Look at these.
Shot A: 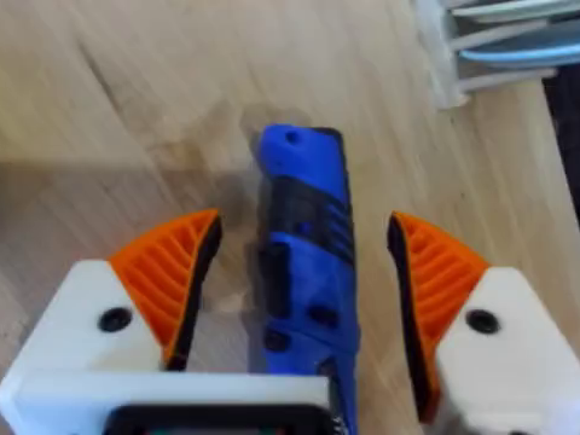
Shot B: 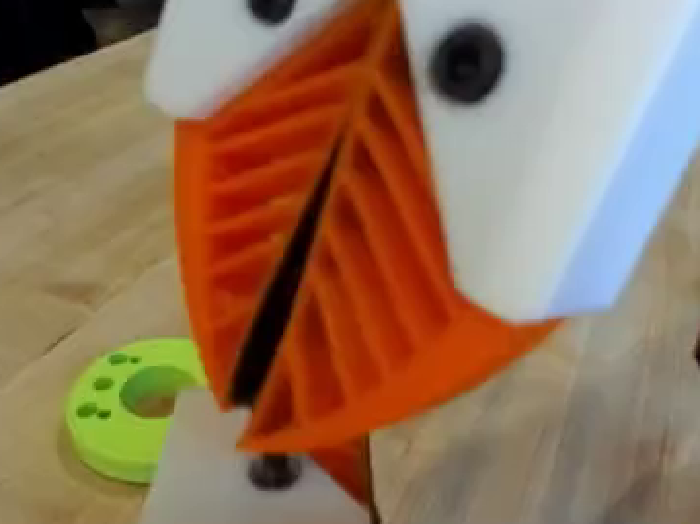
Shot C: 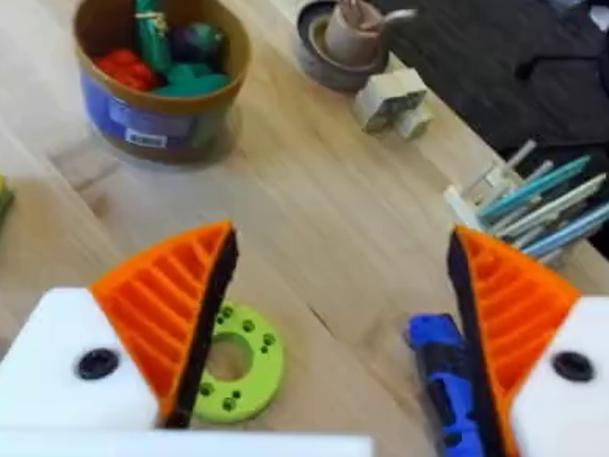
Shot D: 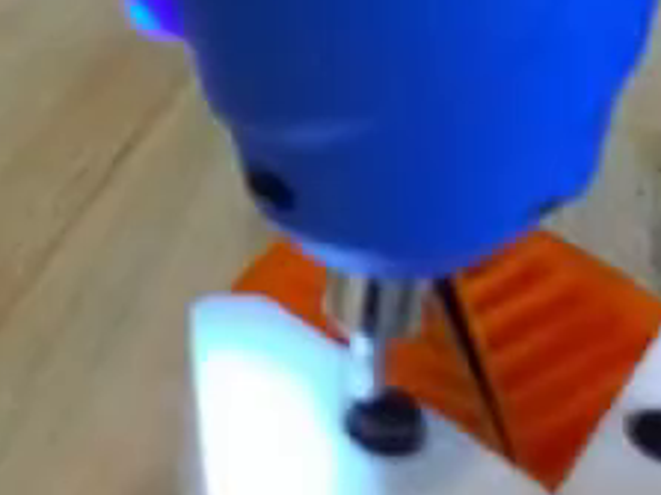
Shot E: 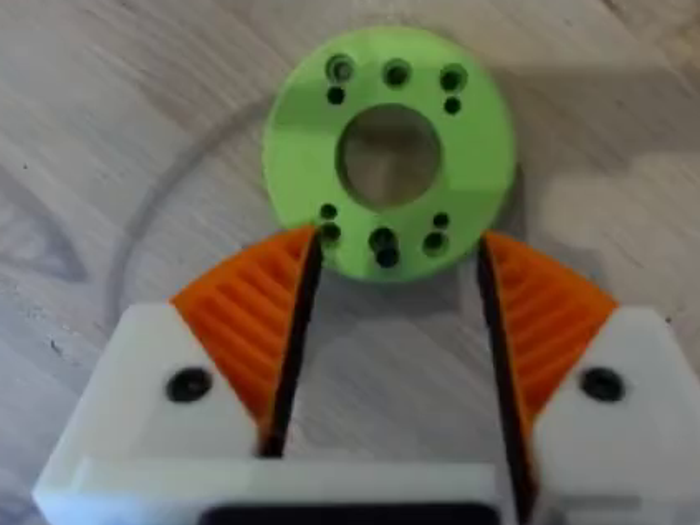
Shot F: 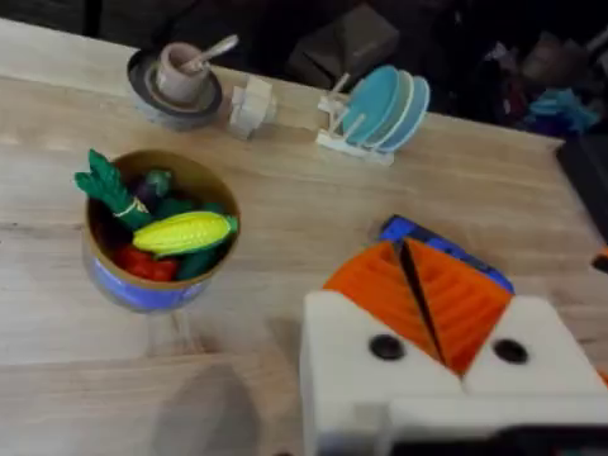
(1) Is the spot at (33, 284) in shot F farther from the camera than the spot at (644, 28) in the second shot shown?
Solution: Yes.
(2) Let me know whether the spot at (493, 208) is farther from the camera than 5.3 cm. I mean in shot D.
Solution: Yes.
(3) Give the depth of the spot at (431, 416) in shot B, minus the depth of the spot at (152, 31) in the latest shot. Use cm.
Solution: -152.2 cm.
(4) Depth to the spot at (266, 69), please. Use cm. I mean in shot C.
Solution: 62.6 cm.
